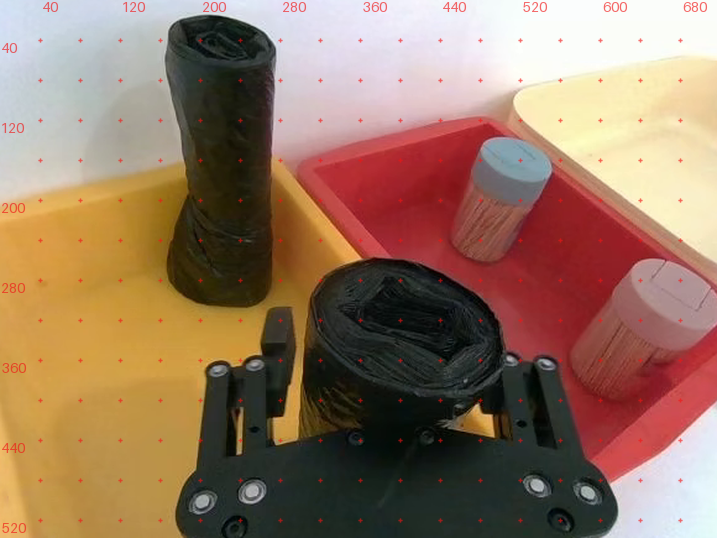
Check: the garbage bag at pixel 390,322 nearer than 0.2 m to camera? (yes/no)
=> yes
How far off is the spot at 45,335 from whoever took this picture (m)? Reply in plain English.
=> Its depth is about 0.278 m.
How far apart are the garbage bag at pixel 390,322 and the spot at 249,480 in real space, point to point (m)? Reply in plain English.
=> Close to 0.056 m.
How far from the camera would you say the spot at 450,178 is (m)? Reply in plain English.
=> Maybe 0.423 m.
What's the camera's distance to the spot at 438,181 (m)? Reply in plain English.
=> Around 0.417 m.
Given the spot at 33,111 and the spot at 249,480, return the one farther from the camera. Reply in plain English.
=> I'd go with the spot at 33,111.
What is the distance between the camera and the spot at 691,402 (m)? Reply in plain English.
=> Around 0.235 m.
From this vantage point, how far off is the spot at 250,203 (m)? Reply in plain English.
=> About 0.265 m from the camera.
